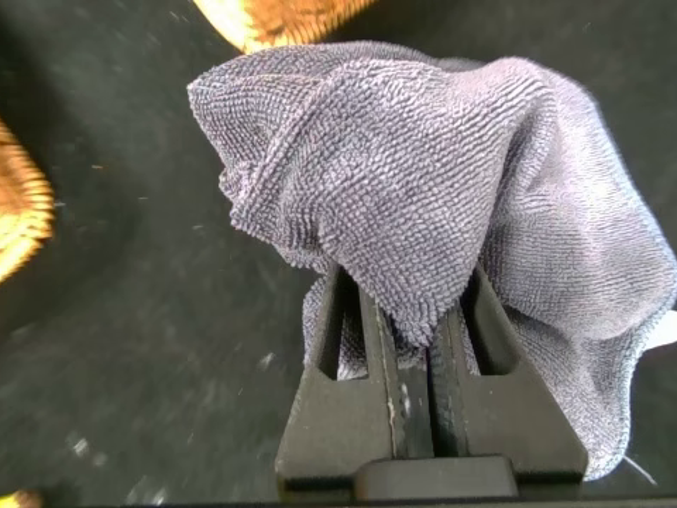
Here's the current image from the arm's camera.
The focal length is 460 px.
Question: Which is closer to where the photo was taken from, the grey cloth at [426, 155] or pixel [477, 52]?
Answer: the grey cloth at [426, 155]

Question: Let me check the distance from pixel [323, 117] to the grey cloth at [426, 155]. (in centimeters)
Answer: about 1.9 centimetres

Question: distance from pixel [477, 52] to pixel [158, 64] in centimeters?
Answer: about 13.7 centimetres

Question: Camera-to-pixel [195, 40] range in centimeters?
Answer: about 19.6 centimetres

